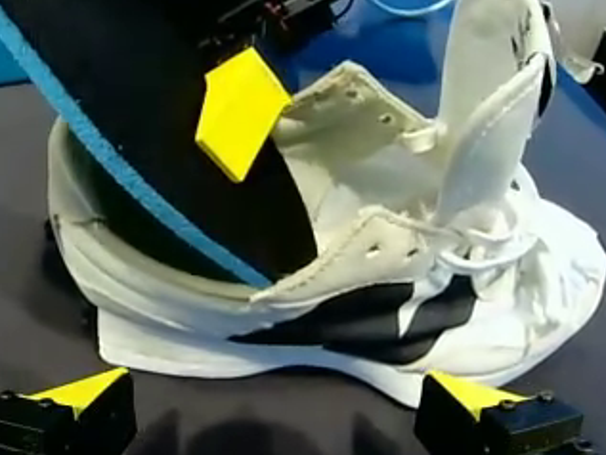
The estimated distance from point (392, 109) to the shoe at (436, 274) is 0.064 metres.
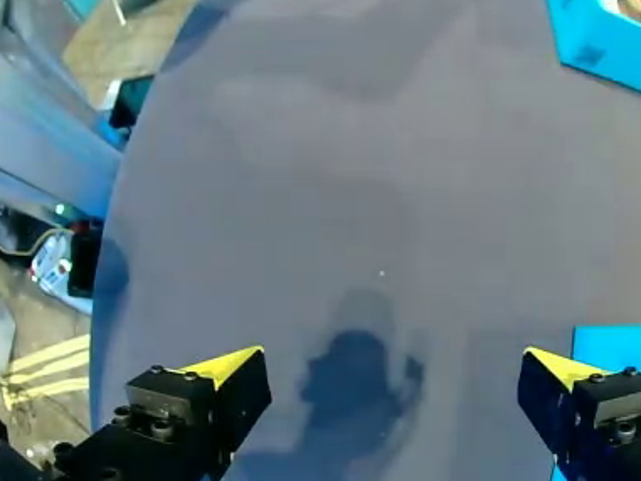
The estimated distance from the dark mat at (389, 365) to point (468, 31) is 0.491 metres.
